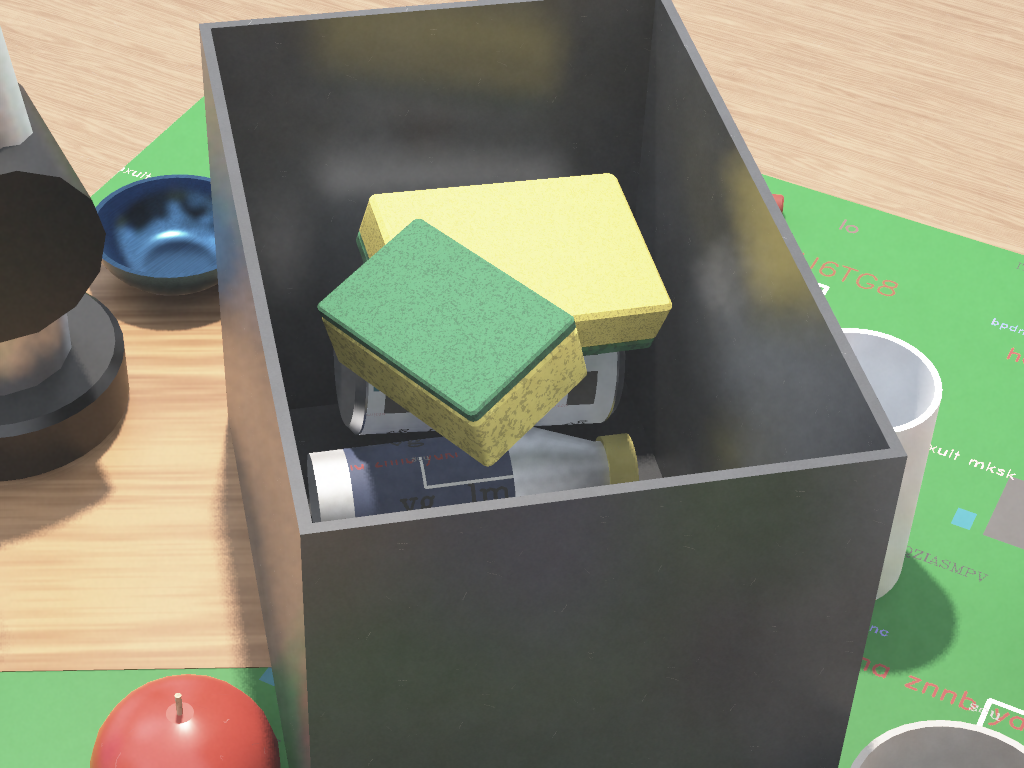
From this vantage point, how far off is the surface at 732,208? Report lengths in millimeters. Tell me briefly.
Maybe 825 mm.
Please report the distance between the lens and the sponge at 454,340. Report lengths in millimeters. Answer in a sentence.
Its depth is about 765 mm.
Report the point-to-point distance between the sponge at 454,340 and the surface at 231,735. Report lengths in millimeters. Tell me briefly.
Roughly 172 mm in a straight line.
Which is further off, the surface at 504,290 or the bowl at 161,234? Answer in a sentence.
It's the bowl at 161,234.
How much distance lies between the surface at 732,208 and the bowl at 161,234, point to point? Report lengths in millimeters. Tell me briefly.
Roughly 392 mm in a straight line.
